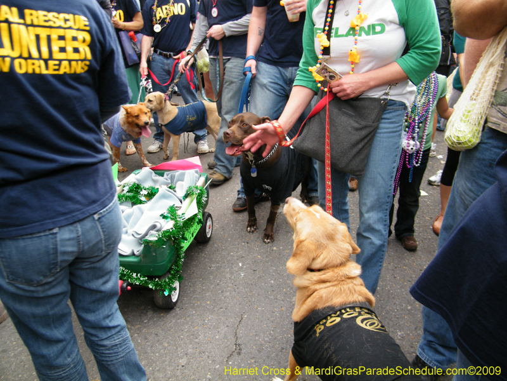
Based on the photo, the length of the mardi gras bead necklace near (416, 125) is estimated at 61 centimeters.
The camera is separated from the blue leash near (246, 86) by 205 centimeters.
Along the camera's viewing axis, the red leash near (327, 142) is 129 centimeters out.
